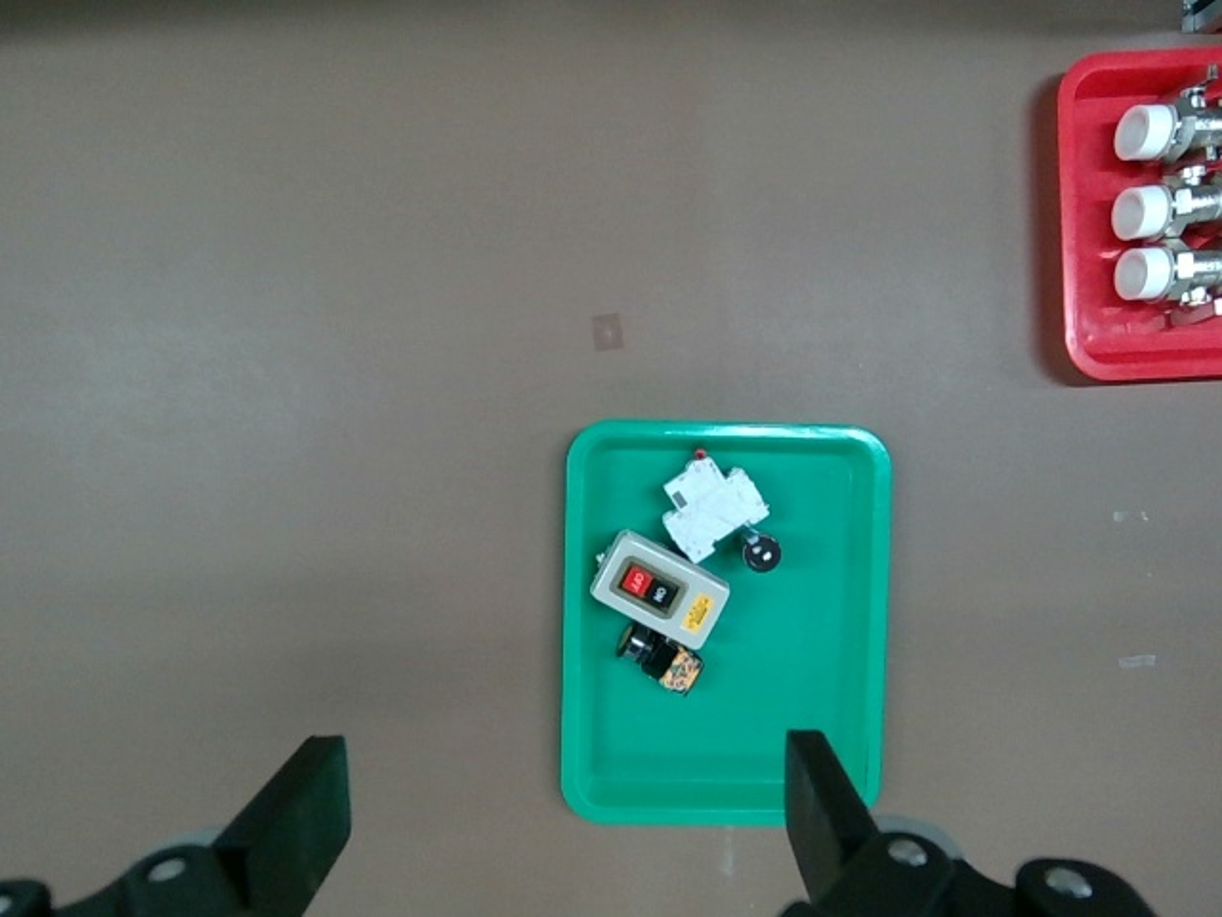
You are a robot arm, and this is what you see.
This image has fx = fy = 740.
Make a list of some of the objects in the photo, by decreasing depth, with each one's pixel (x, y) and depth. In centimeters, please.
1. green plastic tray: [802, 644]; 62.6 cm
2. red plastic tray: [1108, 337]; 61.5 cm
3. white plastic circuit breaker: [711, 505]; 58.9 cm
4. metal valve white cap: [1144, 132]; 57.9 cm
5. metal valve white cap: [1148, 272]; 57.8 cm
6. metal valve white cap: [1142, 211]; 57.8 cm
7. white plastic circuit breaker: [657, 589]; 57.3 cm
8. black cylindrical component: [760, 553]; 57.2 cm

